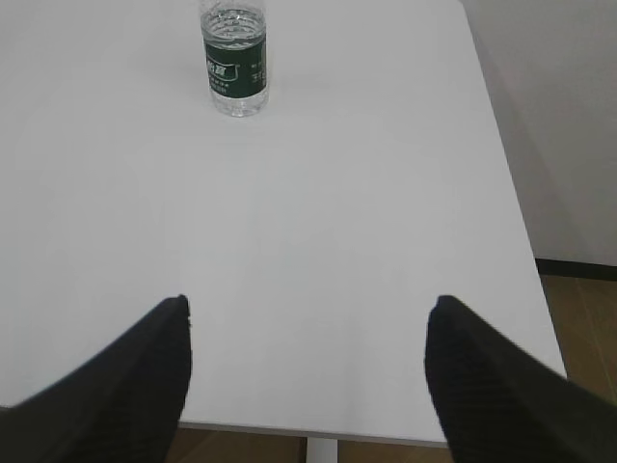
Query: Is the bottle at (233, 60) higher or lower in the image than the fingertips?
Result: higher
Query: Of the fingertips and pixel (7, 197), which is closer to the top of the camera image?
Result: pixel (7, 197)
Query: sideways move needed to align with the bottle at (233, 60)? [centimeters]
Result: 5.9 cm to the left
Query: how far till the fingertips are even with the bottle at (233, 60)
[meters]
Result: 0.352 m
